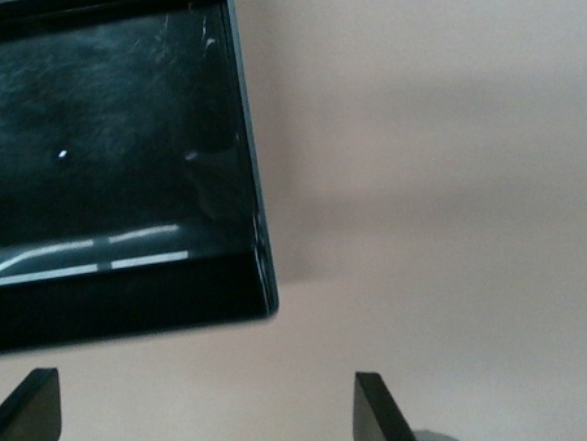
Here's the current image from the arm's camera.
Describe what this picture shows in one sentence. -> A shiny black tray-like container sits on a plain pale surface at the upper left, with two dark gripper tips at the bottom edge.
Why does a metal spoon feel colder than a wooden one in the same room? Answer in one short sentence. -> Metal conducts heat away from your hand faster than wood does.
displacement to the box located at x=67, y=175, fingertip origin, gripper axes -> Seen from the gripper's frame, the fingertips reach the box located at x=67, y=175 by moving 13.7cm left, 5.2cm up and 26.9cm forward.
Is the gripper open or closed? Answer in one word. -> Open
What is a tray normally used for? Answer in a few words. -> Holding or carrying things.
